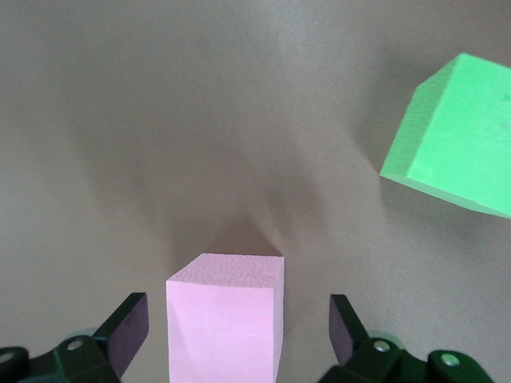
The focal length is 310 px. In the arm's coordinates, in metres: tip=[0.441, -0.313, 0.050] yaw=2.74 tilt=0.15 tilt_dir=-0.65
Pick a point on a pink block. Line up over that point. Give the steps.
Pink block: pixel (226, 298)
Where the gripper would land: (238, 311)
Gap right in the image: about -0.006 m
Gap up in the image: about 0.007 m
Image right, in the arm's axes = (cos(yaw), sin(yaw)) = (cos(2.74), sin(2.74)) = (-0.920, 0.391)
Image up, in the arm's axes = (-sin(yaw), cos(yaw)) = (-0.391, -0.920)
Move = gap right * image right + gap up * image up = -0.006 * (-0.920, 0.391) + 0.007 * (-0.391, -0.920) = (0.003, -0.009) m
New position = tip + move = (0.441, -0.313) + (0.003, -0.009) = (0.444, -0.322) m
Length of the move = sqrt(0.003^2 + (-0.009)^2) = 0.009 m
Lined up already (within 0.02 m)? 0.009 < 0.02, so yes
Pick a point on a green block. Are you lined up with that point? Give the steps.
Green block: pixel (449, 153)
Where the gripper would land: (238, 311)
Gap right in the image: about 0.102 m
Gap up in the image: about 0.081 m
Image right, in the arm's axes = (cos(yaw), sin(yaw)) = (cos(2.74), sin(2.74)) = (-0.920, 0.391)
Image up, in the arm's axes = (-sin(yaw), cos(yaw)) = (-0.391, -0.920)
Move = gap right * image right + gap up * image up = 0.102 * (-0.920, 0.391) + 0.081 * (-0.391, -0.920) = (-0.126, -0.035) m
New position = tip + move = (0.441, -0.313) + (-0.126, -0.035) = (0.315, -0.348) m
Length of the move = sqrt((-0.126)^2 + (-0.035)^2) = 0.131 m
Lined up (within 0.02 m)? 0.131 >= 0.02, so no
